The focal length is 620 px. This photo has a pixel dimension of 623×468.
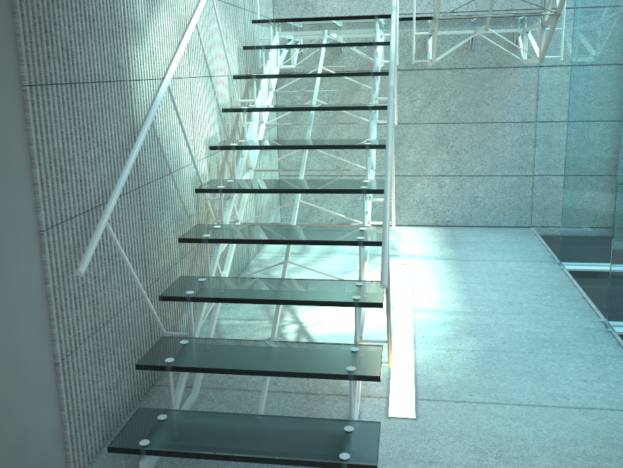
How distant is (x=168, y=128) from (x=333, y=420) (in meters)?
1.40

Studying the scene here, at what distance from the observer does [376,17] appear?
3498mm

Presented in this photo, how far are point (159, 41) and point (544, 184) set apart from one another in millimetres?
2885

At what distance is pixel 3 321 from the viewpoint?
5.31 ft

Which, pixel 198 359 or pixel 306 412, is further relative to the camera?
pixel 306 412

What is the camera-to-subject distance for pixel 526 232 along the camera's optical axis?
464cm

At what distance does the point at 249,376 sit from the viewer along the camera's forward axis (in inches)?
102

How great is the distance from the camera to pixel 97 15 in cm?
201

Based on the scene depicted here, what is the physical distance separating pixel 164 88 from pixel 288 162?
103 inches

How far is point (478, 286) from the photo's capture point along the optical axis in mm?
3556

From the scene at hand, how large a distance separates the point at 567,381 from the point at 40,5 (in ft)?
7.52

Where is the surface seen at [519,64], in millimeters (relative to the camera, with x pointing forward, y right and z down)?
(4486, 1527, -1239)

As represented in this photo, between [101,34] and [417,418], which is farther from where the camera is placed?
[417,418]

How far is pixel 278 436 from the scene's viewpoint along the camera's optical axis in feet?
6.53

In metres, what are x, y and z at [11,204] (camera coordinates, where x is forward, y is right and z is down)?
(1.63, -0.79, -0.08)

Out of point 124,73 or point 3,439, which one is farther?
point 124,73

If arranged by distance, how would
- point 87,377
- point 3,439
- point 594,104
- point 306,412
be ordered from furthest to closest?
point 594,104, point 306,412, point 87,377, point 3,439

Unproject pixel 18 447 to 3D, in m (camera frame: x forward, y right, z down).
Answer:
(1.70, -0.79, 0.57)

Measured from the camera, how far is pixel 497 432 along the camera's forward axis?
2.17 metres

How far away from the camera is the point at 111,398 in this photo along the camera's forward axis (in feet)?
7.22

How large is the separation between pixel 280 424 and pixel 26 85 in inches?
50.4

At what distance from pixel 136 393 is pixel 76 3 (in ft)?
4.64

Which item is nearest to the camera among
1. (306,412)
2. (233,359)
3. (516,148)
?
(233,359)
